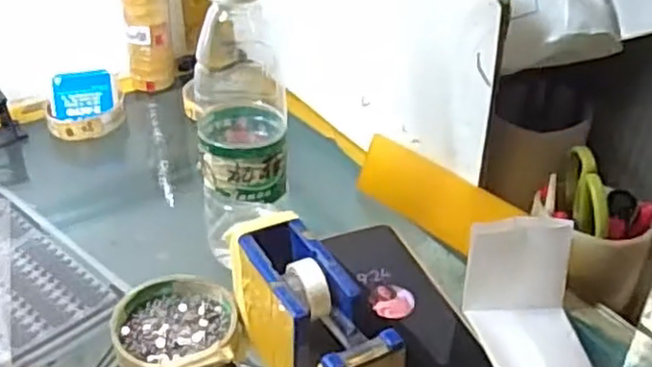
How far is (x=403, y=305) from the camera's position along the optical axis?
487mm

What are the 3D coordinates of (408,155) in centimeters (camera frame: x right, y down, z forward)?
(6.6, -2.4, 58.0)

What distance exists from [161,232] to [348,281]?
1.645 feet

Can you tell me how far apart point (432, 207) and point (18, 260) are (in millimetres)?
331

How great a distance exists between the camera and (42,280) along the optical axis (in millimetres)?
514

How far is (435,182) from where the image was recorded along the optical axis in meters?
0.565

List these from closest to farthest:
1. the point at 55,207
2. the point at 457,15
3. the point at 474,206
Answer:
the point at 457,15, the point at 474,206, the point at 55,207

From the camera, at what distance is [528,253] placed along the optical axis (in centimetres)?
47.4

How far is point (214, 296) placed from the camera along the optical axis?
19.30 inches

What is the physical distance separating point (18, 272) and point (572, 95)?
0.466m

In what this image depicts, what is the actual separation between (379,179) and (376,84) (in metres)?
0.090

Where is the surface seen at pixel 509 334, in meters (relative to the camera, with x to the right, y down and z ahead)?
(0.117, 0.098, 0.467)

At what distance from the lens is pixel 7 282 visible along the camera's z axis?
504mm

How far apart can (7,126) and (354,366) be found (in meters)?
0.495

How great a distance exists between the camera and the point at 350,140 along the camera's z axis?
2.203 feet

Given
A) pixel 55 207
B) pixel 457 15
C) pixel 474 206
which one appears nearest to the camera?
pixel 457 15

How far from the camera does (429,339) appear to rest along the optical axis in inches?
26.52

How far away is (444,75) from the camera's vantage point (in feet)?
1.730

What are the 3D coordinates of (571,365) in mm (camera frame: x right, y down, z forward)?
(151, 113, 453)

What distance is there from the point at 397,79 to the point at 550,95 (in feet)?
0.406

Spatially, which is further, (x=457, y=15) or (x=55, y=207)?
(x=55, y=207)
